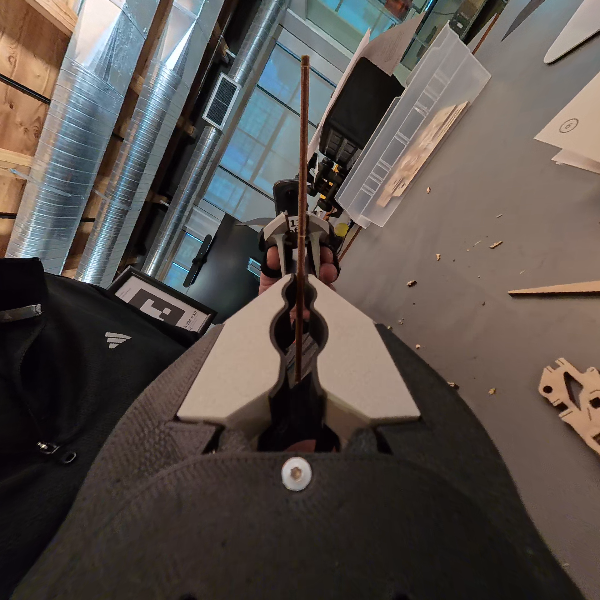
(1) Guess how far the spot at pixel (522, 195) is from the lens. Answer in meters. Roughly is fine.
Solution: 0.19
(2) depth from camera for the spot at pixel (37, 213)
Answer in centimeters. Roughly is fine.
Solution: 224
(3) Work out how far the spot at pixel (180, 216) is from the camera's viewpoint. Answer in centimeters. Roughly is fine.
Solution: 442
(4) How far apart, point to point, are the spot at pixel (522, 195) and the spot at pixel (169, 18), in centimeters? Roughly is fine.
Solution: 387
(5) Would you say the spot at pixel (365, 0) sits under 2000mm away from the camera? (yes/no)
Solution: No.
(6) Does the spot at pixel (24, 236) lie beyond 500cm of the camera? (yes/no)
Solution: No.
